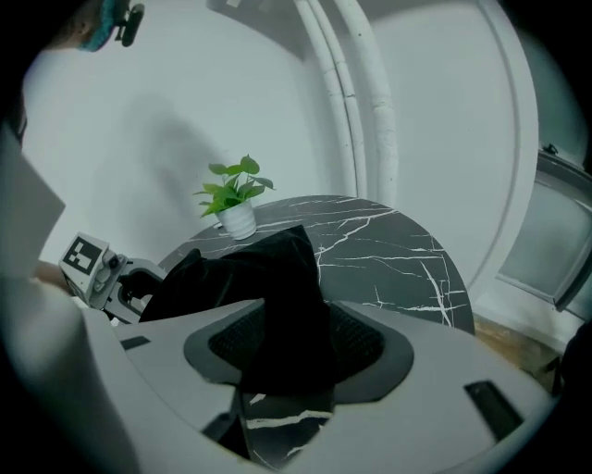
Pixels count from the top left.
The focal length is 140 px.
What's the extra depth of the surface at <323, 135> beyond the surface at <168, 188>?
232 mm
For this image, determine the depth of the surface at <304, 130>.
716 mm
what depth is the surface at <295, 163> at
755 mm
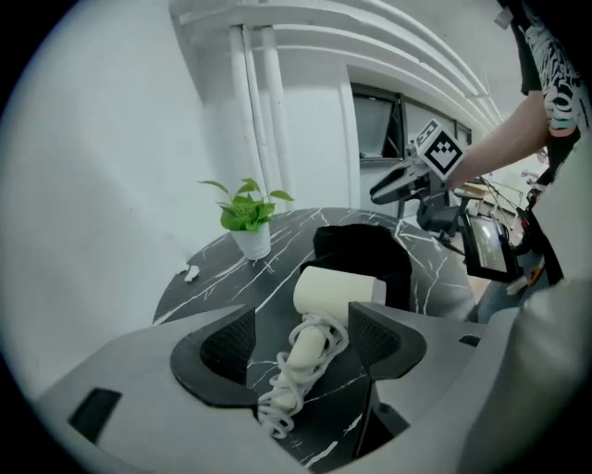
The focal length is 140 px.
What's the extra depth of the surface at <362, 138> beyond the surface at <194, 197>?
867 mm
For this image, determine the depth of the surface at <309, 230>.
484 mm
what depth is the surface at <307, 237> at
448 mm
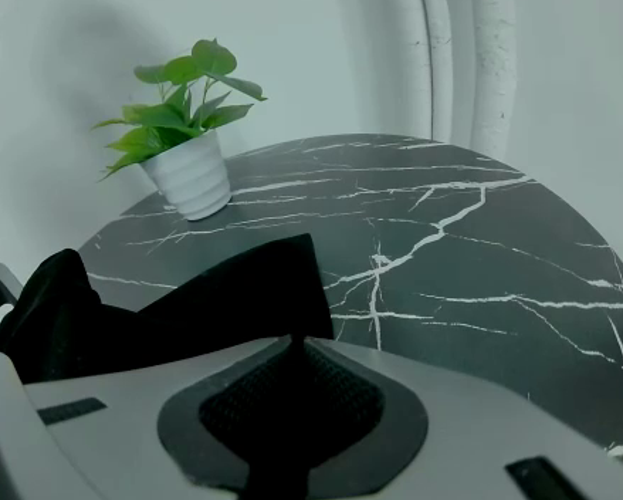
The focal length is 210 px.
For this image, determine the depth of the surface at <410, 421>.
49 mm
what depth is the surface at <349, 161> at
301 mm
